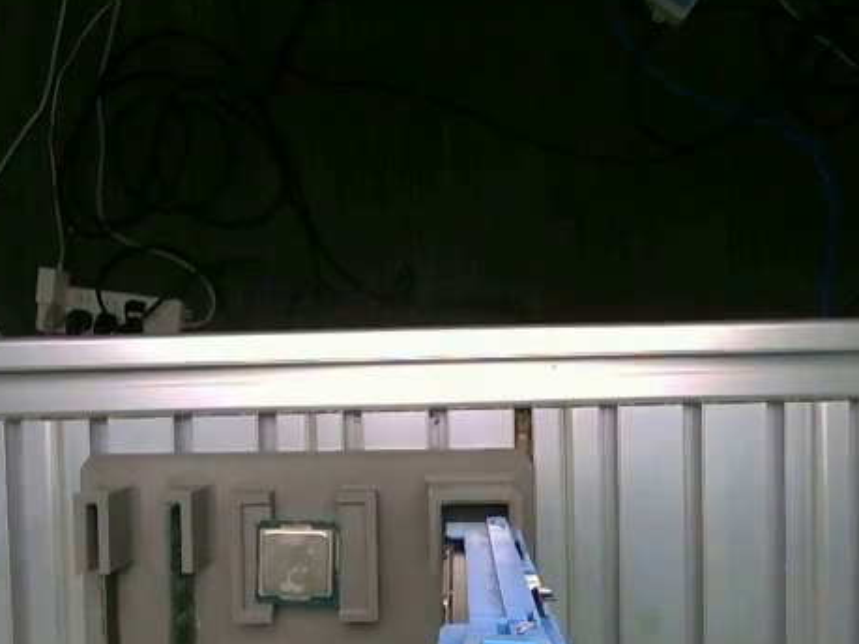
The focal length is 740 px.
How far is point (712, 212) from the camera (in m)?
1.186
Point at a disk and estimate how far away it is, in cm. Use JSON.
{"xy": [498, 592], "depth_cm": 17.6}
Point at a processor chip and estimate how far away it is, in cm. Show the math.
Location: (296, 560)
Endpoints: (295, 602), (298, 522)
Apparent span = sqrt((298 - 295)**2 + (602 - 522)**2) = 80 px
True span ~ 3.6 cm
Distance = focal length * true span / apparent span = 740 * 3.6 / 80 = 33.3 cm
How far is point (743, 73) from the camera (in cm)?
117.6
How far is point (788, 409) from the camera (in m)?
0.350
